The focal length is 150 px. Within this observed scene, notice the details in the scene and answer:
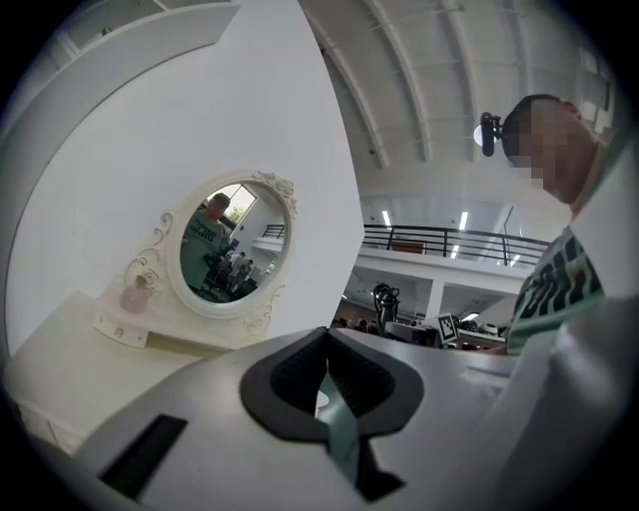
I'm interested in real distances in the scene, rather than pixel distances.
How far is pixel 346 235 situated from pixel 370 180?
4554 mm

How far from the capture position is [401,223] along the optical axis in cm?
535.5

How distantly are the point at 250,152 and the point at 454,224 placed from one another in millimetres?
6068

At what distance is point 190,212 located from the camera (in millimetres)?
414

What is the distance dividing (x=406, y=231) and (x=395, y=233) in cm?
42.0

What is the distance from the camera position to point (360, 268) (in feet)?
12.11

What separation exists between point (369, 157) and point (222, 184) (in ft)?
16.97

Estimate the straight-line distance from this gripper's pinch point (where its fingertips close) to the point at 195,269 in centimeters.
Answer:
61.7

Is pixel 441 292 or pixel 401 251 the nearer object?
pixel 441 292

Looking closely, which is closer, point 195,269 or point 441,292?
point 195,269

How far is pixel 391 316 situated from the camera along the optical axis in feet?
0.98

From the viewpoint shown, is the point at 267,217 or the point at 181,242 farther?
the point at 267,217

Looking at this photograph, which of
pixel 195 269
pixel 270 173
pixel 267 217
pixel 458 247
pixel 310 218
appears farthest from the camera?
pixel 458 247

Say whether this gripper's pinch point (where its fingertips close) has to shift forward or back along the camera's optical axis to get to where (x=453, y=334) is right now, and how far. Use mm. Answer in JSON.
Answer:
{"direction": "forward", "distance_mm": 128}

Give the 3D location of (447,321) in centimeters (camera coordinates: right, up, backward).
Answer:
(27.6, -14.8, -25.7)

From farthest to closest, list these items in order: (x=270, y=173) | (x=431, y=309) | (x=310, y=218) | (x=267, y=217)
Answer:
(x=431, y=309), (x=310, y=218), (x=267, y=217), (x=270, y=173)

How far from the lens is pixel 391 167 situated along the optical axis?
4.26 metres

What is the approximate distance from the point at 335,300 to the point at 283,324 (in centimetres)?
57.9

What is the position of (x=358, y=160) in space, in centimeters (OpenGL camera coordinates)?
(125.4, 317.9, -452.3)

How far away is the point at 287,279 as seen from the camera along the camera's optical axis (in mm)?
800

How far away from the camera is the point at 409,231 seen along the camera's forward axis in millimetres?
3497

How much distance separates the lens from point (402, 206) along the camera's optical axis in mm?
4778

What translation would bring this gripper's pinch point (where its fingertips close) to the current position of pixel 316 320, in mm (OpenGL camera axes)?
(-51, -453, -980)

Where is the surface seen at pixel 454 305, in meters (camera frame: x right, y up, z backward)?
(3.316, -1.288, -2.931)

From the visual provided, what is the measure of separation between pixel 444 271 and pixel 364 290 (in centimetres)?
300.5

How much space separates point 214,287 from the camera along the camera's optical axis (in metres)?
0.55

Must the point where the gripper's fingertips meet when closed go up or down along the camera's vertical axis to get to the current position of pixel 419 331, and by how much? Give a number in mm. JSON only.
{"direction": "down", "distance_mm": 98}
